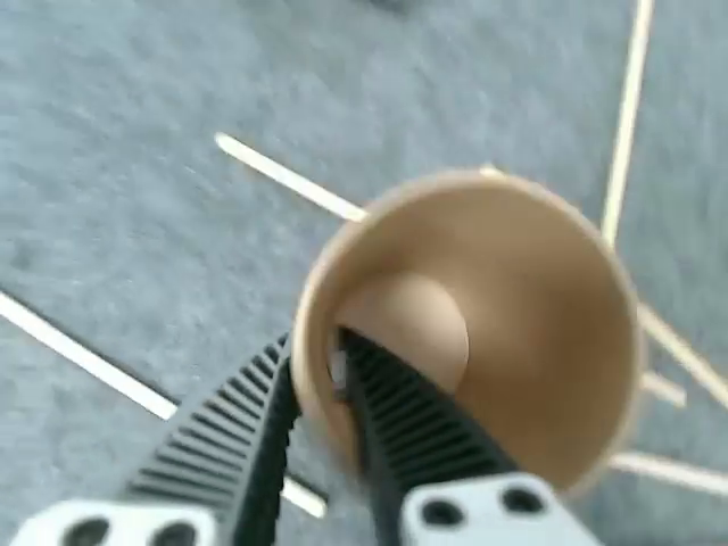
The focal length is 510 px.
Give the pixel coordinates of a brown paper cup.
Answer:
(512, 341)

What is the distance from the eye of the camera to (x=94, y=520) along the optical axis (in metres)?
0.072

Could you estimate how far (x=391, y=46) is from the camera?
0.210 m

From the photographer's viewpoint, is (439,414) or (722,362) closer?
(439,414)

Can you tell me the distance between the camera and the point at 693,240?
21.9cm

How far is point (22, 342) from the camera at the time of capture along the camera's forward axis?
0.174 m

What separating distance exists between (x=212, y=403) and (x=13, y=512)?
0.118 m

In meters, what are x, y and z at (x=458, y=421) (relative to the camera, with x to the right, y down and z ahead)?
(0.018, 0.027, 0.094)

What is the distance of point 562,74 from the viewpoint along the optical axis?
0.705ft

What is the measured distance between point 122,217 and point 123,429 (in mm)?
73

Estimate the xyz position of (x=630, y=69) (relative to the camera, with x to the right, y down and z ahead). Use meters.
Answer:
(0.119, -0.091, 0.229)

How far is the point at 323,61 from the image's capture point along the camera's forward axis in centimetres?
20.4

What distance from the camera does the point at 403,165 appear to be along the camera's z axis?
0.201 meters

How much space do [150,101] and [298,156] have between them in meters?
0.058

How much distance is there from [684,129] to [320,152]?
0.534 ft

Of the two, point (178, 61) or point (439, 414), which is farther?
point (178, 61)

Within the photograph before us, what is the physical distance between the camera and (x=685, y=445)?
20.2 centimetres
